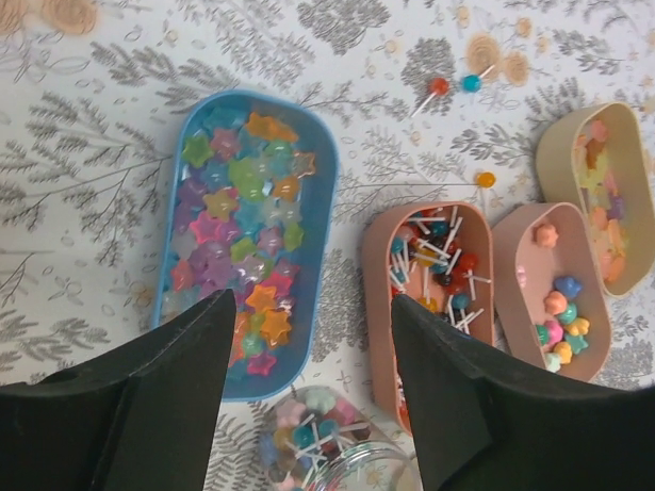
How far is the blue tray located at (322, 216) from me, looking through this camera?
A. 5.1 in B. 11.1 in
B. 11.1 in
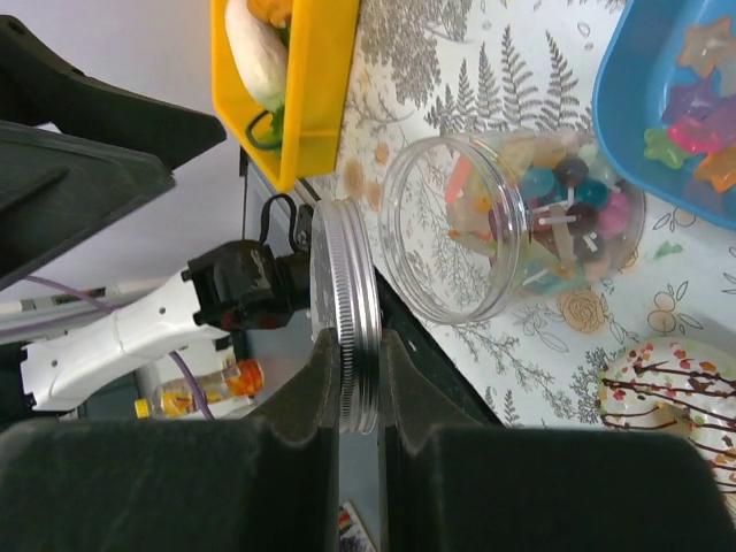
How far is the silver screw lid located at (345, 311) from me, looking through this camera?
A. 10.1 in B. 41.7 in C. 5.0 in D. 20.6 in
C. 5.0 in
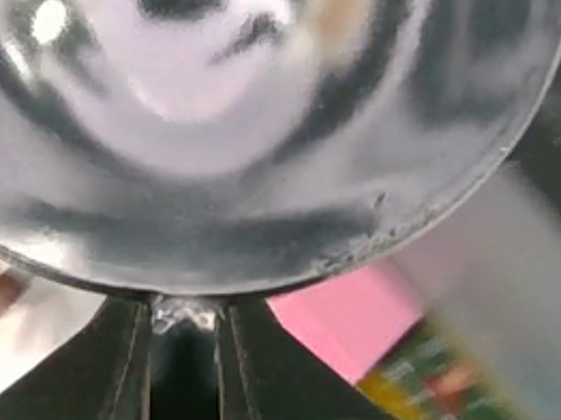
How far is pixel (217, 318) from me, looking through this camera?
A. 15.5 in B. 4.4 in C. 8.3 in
B. 4.4 in
